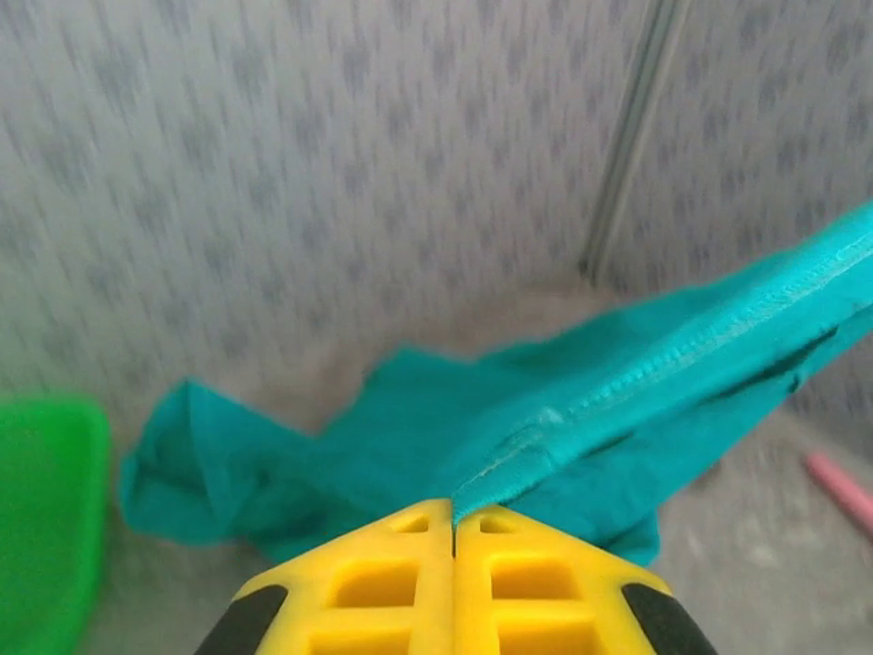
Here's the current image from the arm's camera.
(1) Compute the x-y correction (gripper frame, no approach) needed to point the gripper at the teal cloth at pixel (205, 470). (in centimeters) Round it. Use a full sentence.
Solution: The alignment correction needed for the teal cloth at pixel (205, 470) in gripper coordinates is 19 centimeters left and 20 centimeters down.
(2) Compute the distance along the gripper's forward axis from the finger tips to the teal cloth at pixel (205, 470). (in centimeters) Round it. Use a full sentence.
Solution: Ignoring sideways offset, the teal cloth at pixel (205, 470) is ahead of the fingertips along the tool axis by 25 centimeters.
